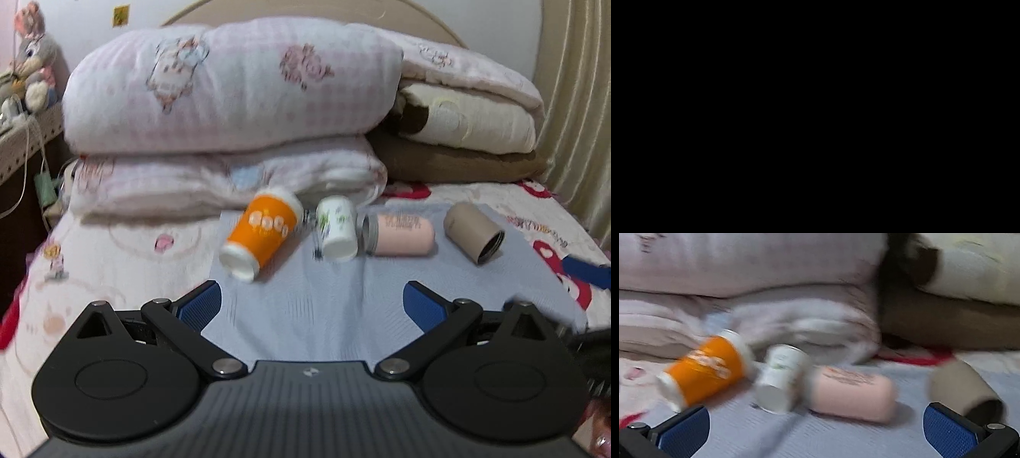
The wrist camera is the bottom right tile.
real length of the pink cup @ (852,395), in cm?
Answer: around 11.4 cm
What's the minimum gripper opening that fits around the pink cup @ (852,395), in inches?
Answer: I'd estimate 2.4 in.
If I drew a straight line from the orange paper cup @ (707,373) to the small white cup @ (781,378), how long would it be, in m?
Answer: That's roughly 0.111 m.
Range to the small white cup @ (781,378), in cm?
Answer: Depth: 43.4 cm.
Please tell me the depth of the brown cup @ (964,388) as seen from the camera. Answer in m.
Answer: Somewhere near 0.367 m.
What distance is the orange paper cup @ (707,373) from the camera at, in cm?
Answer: 45.4 cm.
